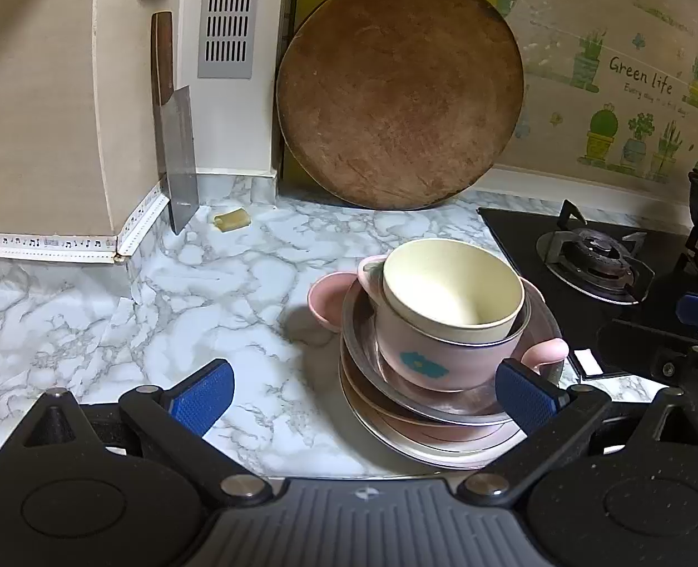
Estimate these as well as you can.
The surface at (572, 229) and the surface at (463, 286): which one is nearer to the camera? The surface at (463, 286) is in front.
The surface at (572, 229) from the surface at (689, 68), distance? About 56.3 cm.
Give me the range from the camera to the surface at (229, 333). It's roughly 41.2 cm from the lens.
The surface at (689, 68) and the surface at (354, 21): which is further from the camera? The surface at (689, 68), by depth.
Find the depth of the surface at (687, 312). Somewhere near 18.9 cm.
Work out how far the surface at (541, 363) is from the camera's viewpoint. It's 27.2 cm away.
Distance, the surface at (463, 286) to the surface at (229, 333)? Looks like 23.4 cm.
